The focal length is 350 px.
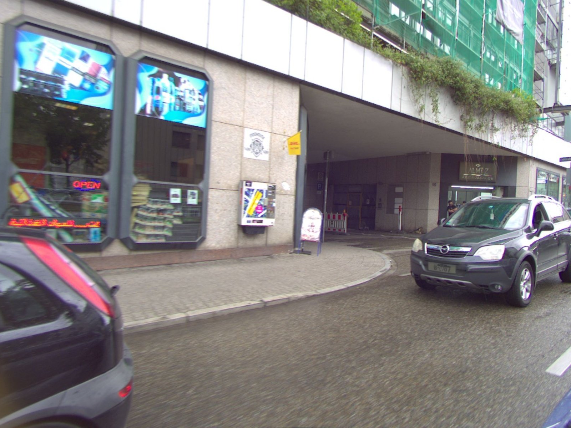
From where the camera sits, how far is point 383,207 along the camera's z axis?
2085 cm

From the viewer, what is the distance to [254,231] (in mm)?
8620

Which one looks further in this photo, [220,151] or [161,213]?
[220,151]

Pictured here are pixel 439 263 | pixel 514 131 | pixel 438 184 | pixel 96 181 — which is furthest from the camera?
pixel 438 184

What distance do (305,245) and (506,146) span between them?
1168 cm

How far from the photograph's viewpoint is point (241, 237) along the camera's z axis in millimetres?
8703

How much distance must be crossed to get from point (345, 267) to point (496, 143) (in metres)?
11.0

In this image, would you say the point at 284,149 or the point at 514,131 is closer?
the point at 284,149

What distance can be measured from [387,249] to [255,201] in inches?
221

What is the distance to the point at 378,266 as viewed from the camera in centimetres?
872

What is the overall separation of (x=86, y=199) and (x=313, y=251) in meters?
5.62

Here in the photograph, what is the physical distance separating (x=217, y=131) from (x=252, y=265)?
3.09 metres

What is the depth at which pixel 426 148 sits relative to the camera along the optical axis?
720 inches

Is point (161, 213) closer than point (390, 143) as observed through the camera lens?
Yes

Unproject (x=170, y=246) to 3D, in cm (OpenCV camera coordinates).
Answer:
(-245, 67, 767)

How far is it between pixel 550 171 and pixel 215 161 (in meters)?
20.2

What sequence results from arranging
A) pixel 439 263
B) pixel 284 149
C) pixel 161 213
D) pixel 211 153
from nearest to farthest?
pixel 439 263 → pixel 161 213 → pixel 211 153 → pixel 284 149

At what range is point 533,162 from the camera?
1810cm

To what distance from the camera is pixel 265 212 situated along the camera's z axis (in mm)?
8726

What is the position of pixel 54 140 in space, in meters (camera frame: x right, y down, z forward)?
(-11.31, -3.47, 17.78)

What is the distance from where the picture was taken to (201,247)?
811 centimetres

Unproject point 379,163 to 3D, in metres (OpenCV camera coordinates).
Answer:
(5.69, -2.95, 21.23)

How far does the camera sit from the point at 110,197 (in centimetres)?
693
